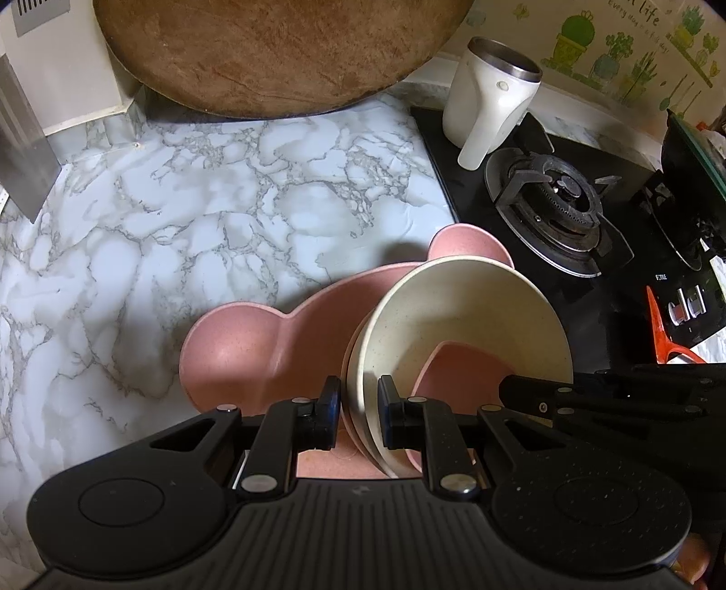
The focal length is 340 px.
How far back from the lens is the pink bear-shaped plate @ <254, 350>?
The depth at the pink bear-shaped plate @ <254, 350> is 20.4 centimetres.

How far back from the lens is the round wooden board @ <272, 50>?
The depth at the round wooden board @ <272, 50> is 27.3 centimetres.

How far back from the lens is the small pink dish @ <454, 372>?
The depth at the small pink dish @ <454, 372> is 17.3 centimetres.

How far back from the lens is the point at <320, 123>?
The depth at the point at <320, 123> is 37.2 centimetres.

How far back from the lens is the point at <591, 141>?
The depth at the point at <591, 141> is 52.1 centimetres.

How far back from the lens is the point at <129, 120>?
The depth at the point at <129, 120> is 28.3 centimetres.

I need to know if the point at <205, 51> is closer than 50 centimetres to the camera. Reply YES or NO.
YES.

